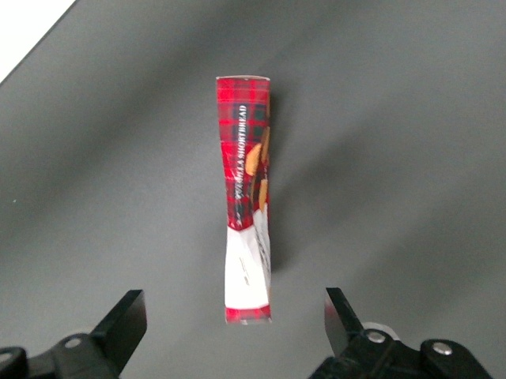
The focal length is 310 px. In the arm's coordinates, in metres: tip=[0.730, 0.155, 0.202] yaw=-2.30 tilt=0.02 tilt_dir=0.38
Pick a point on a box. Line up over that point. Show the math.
Box: pixel (246, 197)
Going straight down, the gripper lands at: (241, 239)
Offset right in the picture ≈ 0.004 m
Offset up in the picture ≈ 0.036 m
Picture right, in the arm's axes = (cos(yaw), sin(yaw)) = (cos(-2.30), sin(-2.30)) = (-0.666, -0.746)
Picture up, in the arm's axes = (-sin(yaw), cos(yaw)) = (0.746, -0.666)
Move = offset right · picture right + offset up · picture up = 0.004 · (-0.666, -0.746) + 0.036 · (0.746, -0.666) = (0.024, -0.027) m
Target = tip + move = (0.730, 0.155) + (0.024, -0.027) = (0.754, 0.128) m
Distance to move = √(0.024² + (-0.027)²) = 0.036 m
Lined up already (within 0.02 m)? 0.036 ≥ 0.02, so no
